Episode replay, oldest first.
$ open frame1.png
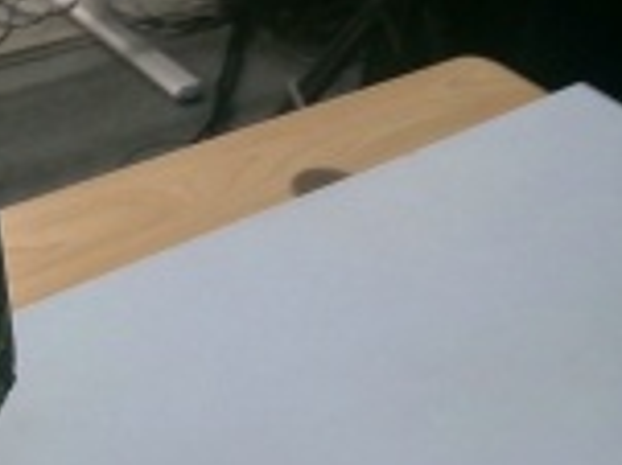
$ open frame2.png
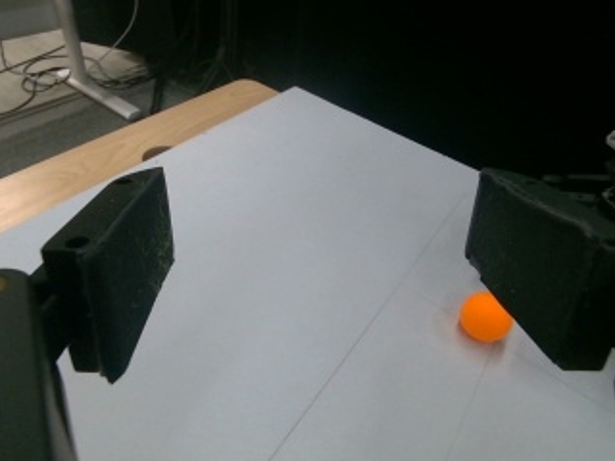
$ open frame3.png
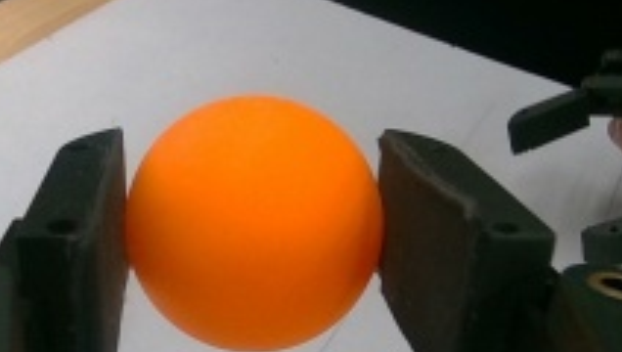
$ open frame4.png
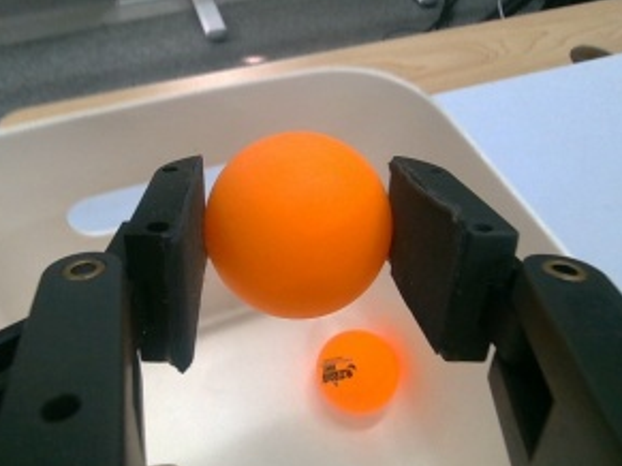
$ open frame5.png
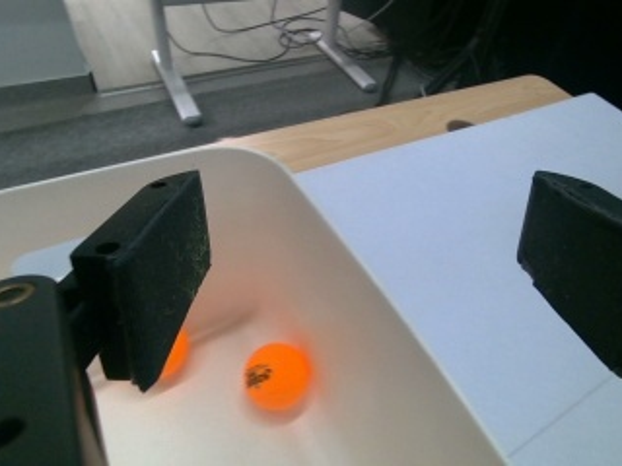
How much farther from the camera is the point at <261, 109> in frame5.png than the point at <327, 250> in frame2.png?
51.8 inches
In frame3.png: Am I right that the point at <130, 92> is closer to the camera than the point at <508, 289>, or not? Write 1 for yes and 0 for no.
0
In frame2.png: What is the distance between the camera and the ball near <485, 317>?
13.1 inches
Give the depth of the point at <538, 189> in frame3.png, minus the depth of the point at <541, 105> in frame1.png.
-10.3 inches
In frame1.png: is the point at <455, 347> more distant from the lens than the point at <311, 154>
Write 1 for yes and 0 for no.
0
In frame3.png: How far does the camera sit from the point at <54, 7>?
21.6 inches
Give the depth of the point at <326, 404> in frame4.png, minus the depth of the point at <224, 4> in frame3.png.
-12.0 inches
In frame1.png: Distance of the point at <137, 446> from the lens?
14.7 inches
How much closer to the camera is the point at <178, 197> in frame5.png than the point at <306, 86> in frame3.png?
15.0 inches
